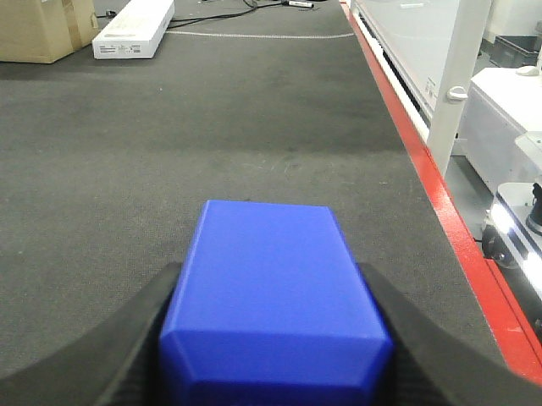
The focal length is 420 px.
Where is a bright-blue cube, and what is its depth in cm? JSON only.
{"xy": [273, 323], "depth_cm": 8.9}
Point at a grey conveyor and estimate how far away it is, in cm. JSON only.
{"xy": [117, 148], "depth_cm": 64.7}
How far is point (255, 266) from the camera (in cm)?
10.7
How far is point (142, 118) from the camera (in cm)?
74.3
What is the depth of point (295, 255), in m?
0.114
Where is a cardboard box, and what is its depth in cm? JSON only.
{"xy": [42, 31], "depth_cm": 96.0}
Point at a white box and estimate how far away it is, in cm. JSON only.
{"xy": [132, 35], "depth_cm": 105.1}
